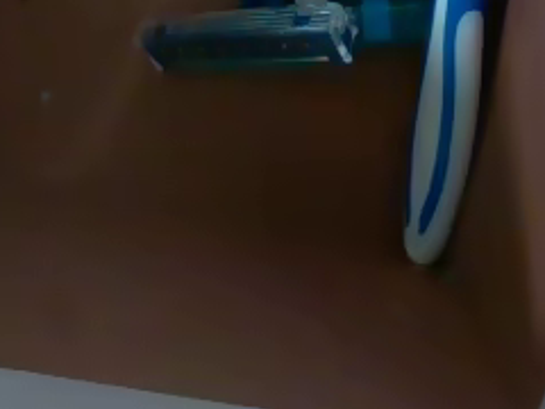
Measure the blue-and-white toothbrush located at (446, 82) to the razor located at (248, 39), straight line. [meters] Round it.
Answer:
0.04 meters
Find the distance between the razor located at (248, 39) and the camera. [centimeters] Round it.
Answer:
14 centimeters
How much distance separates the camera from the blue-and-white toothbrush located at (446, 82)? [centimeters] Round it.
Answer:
14 centimeters
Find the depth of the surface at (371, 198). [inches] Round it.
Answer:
6 inches
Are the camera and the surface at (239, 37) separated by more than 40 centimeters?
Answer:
no
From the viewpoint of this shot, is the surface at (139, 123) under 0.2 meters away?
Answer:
yes
